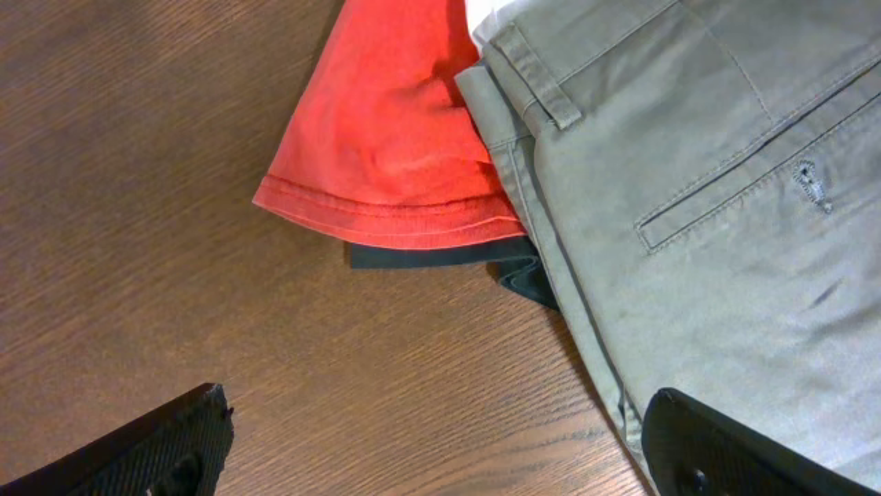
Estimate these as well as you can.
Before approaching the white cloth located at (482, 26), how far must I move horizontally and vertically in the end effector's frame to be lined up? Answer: Right by 0.020m / up by 0.078m.
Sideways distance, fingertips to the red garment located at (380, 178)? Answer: Left by 0.028m.
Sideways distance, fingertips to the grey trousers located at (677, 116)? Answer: Right by 0.100m.
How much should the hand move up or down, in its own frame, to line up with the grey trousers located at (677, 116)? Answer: Up by 0.044m.
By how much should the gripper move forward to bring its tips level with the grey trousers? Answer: Approximately 0.120m.
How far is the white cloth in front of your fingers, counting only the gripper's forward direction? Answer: Approximately 0.153m.
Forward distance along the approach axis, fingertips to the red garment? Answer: Approximately 0.140m.
